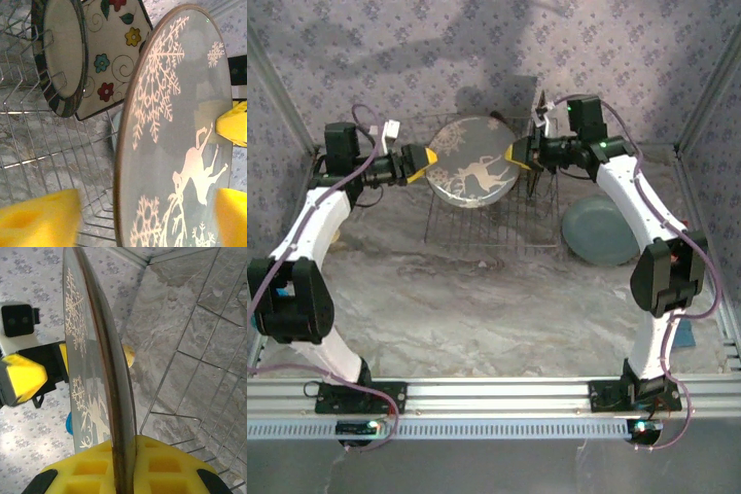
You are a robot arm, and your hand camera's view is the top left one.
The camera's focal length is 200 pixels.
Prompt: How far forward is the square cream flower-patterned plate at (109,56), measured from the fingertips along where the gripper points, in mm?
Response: ~336 millimeters.

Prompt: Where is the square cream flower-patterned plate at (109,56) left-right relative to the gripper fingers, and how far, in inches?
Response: 2.9 inches left.

